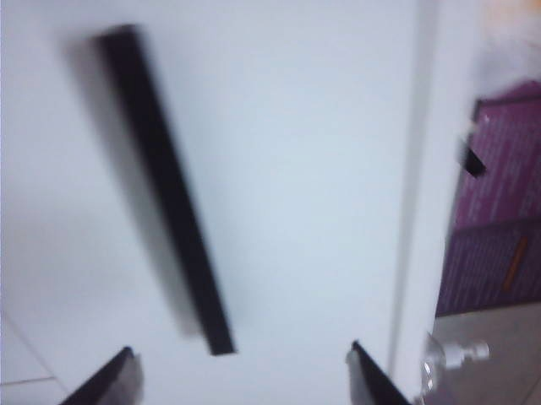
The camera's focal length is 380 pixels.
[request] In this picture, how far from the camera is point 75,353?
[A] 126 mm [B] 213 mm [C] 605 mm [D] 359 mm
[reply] B
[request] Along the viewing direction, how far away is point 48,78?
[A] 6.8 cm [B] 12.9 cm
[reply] B
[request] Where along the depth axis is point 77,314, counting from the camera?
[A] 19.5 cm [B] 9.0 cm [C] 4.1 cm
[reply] A
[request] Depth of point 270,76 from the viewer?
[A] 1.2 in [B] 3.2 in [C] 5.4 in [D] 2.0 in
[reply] C
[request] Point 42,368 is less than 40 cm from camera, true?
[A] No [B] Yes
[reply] B
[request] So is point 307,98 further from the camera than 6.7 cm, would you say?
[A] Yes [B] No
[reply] A
